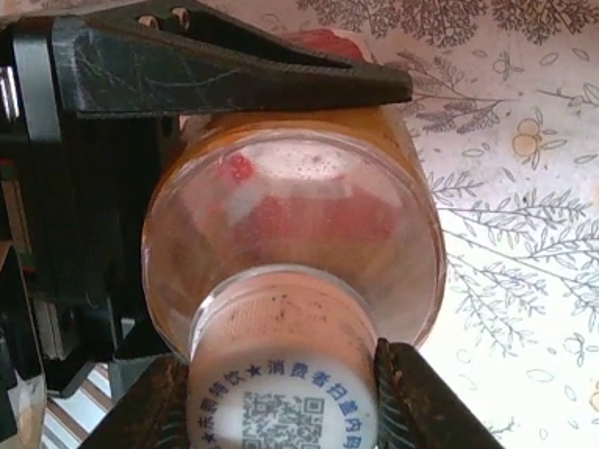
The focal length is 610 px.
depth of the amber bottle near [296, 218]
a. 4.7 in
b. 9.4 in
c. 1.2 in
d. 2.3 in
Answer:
a
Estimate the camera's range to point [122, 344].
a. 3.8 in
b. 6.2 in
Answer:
b
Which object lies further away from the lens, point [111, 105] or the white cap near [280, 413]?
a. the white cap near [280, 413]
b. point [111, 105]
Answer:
b
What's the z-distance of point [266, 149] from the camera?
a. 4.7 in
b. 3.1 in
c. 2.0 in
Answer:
a
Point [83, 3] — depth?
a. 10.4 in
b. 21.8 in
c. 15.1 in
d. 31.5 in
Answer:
c
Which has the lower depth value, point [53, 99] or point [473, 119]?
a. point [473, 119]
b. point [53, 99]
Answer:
b
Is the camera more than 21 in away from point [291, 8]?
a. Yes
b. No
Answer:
b
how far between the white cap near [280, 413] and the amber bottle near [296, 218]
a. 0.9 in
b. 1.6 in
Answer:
b
